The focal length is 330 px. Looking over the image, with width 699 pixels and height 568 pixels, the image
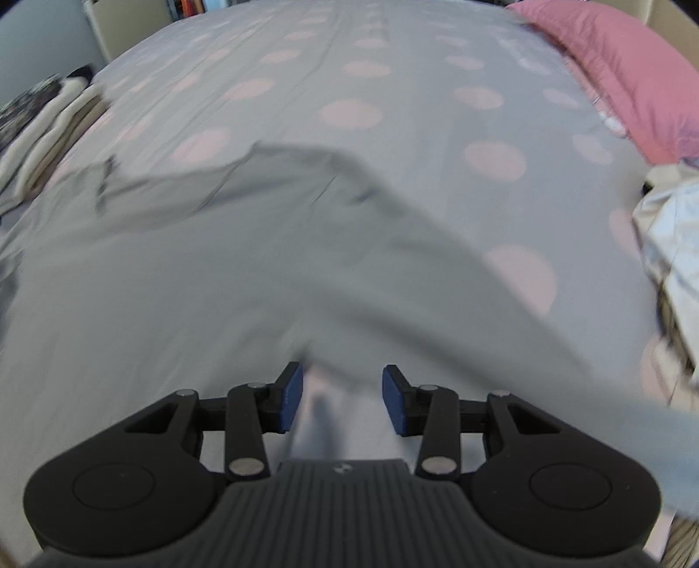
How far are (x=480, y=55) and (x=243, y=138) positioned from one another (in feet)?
1.69

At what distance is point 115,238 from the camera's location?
27.4 cm

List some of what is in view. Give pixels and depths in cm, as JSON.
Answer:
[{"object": "grey garment", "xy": [218, 271], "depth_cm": 24.6}]

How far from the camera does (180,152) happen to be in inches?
13.42

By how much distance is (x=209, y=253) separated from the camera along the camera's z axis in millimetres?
256

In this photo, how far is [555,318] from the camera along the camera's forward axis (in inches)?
8.52

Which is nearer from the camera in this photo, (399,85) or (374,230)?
(374,230)

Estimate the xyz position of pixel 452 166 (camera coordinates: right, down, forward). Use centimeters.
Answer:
(10.8, -12.9, 30.1)

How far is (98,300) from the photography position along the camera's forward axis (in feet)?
0.79

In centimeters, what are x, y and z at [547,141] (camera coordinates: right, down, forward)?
(26.1, -19.8, 33.2)

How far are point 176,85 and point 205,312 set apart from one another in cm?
52.6

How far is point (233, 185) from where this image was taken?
11.57 inches

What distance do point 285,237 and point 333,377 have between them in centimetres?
12.1

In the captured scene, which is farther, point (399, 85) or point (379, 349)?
point (399, 85)

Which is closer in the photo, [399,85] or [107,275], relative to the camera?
[107,275]

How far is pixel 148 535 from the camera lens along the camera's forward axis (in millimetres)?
35

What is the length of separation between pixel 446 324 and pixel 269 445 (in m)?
0.14

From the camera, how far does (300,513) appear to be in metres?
0.05
